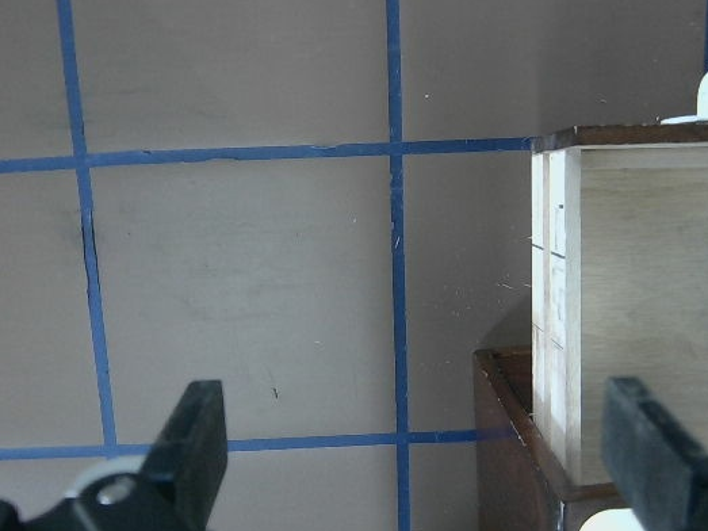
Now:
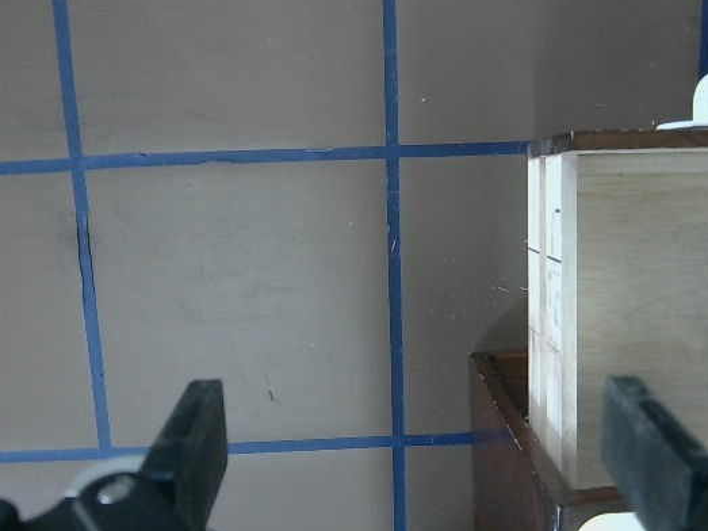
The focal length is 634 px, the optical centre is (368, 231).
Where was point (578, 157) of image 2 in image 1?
[582, 153]
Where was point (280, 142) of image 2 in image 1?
[284, 140]
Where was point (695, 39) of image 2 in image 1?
[699, 35]
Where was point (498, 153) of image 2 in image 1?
[502, 149]
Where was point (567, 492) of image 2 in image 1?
[571, 488]
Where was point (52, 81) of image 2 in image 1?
[56, 80]
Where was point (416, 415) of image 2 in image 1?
[420, 412]
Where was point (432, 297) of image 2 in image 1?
[436, 294]
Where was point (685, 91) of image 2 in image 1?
[690, 86]
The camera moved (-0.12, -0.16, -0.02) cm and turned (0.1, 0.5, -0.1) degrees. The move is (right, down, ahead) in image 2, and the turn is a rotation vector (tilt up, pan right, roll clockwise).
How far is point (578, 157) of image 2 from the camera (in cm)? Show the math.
In image 1: (582, 153)
Lens distortion: small
With the camera's turn undone = (582, 153) rotated by (-0.1, -0.5, 0.1) degrees = (576, 155)
Parallax in x = 576 - 578 = -2 px, too small to triangulate
Depth ≈ 32.2 cm
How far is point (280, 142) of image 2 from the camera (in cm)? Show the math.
In image 1: (284, 140)
Lens distortion: small
With the camera's turn undone = (284, 140) rotated by (-0.1, -0.5, 0.1) degrees = (279, 141)
Parallax in x = 279 - 280 = -1 px, too small to triangulate
Depth ≈ 47.8 cm
